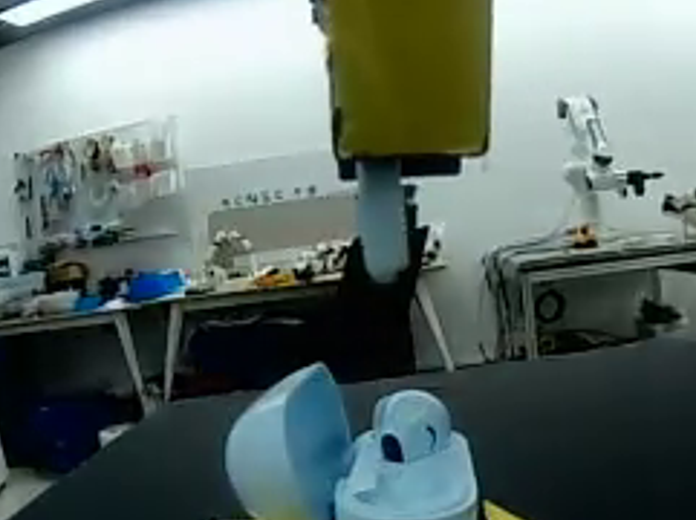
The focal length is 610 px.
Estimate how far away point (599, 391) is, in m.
0.583
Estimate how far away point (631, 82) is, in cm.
304.1
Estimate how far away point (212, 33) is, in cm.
310.6
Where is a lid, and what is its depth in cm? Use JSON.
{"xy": [293, 446], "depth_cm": 10.2}
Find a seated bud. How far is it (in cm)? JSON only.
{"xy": [411, 414], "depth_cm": 11.0}
